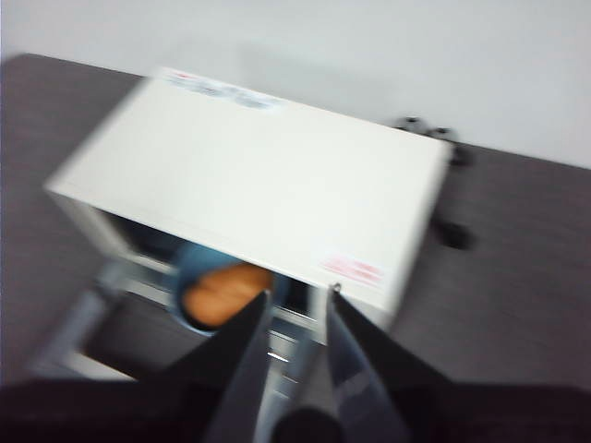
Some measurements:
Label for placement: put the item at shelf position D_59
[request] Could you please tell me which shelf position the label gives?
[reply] D_59
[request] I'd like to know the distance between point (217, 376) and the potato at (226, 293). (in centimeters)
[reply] about 34.9 cm
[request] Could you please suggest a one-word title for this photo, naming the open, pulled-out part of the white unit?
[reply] Drawer
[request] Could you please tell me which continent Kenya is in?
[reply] Kenya is in Africa.
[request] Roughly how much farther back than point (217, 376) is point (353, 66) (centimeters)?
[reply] about 55.7 cm
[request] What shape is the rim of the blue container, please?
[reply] Round
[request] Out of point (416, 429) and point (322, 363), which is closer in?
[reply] point (416, 429)
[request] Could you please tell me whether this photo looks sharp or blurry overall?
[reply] Blurry overall
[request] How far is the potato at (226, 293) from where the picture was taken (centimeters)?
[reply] about 42.1 cm
